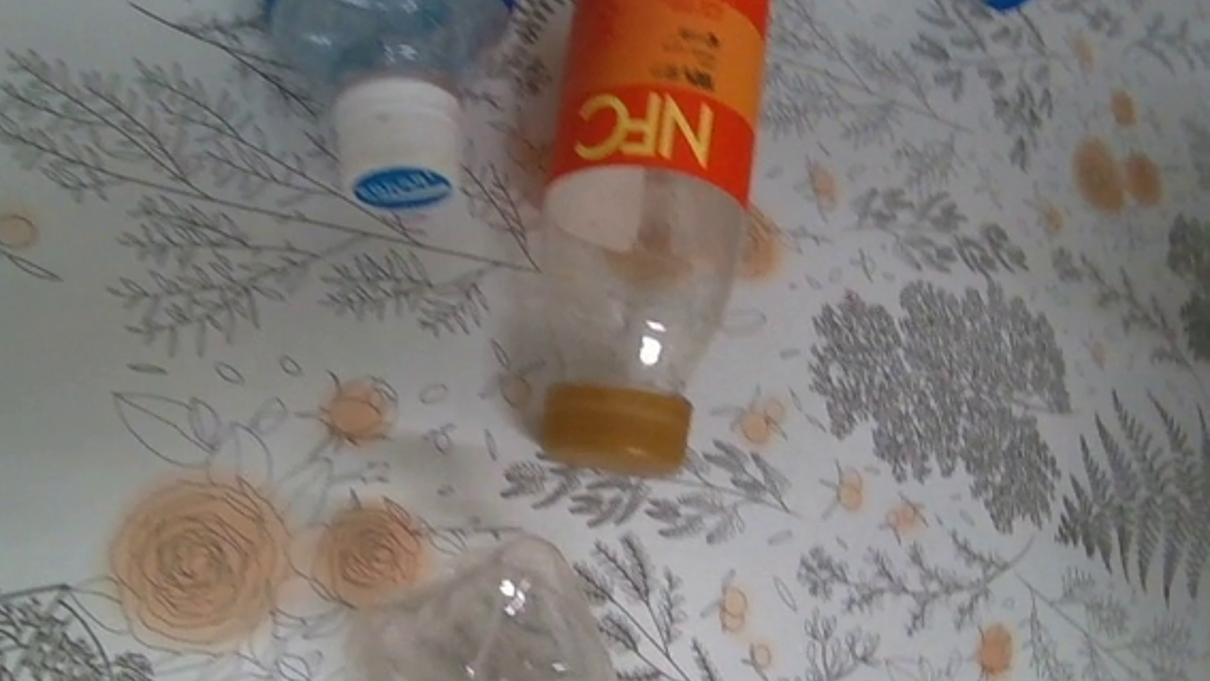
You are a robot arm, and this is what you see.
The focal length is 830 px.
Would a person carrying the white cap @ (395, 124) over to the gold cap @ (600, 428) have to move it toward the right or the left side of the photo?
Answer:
Right.
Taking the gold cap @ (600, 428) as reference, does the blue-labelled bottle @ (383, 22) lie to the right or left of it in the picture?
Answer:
Left.
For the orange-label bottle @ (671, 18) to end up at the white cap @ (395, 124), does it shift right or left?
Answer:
Left.
